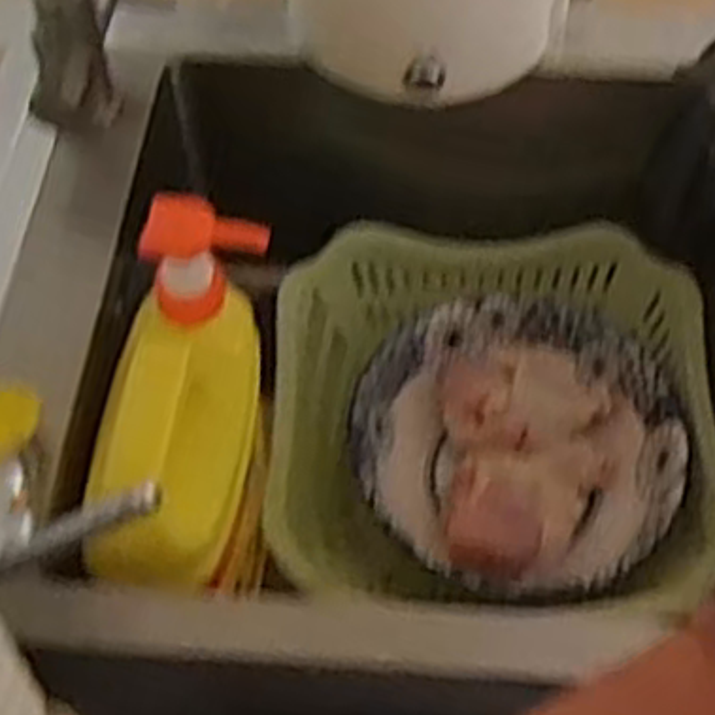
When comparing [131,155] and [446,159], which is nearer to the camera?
[131,155]

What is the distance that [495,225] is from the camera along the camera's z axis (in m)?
0.795

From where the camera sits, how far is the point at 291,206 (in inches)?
30.35

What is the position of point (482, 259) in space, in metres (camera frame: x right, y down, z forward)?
(0.077, -0.062, 0.745)

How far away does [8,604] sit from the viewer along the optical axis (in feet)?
1.603

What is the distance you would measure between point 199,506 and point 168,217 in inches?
4.97

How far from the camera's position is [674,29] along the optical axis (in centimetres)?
71.8

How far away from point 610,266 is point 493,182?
3.86 inches

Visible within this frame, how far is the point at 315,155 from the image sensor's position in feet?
2.482

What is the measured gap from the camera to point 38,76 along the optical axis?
58.5 cm

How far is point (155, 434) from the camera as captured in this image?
1.729ft

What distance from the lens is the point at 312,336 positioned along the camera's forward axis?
720mm

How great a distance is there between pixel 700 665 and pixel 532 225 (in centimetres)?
50.5

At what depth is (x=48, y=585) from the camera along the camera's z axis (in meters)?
0.498

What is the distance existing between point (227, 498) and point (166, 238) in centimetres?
11.8

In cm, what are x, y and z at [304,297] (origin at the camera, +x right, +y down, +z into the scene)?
(-3.2, -3.7, 72.5)

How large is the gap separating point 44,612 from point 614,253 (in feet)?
1.351

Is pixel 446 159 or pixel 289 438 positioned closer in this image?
pixel 289 438

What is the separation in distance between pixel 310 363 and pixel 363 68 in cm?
17.9

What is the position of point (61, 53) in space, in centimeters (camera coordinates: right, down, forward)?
(-14.9, -15.3, 59.1)
